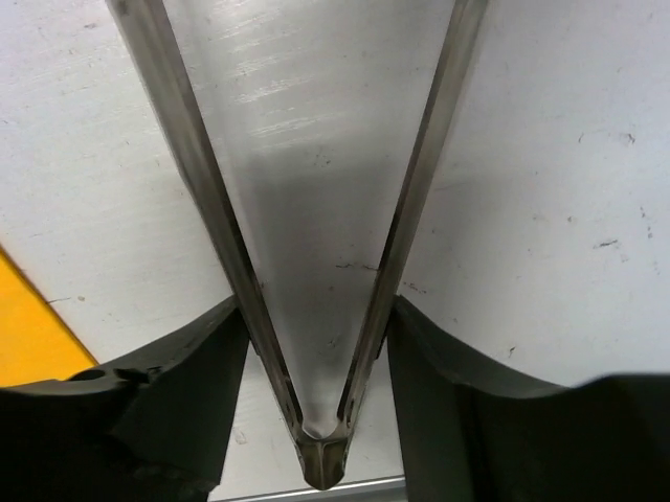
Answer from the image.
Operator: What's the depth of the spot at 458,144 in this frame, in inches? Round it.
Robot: 5
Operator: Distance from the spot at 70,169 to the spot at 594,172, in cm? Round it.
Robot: 16
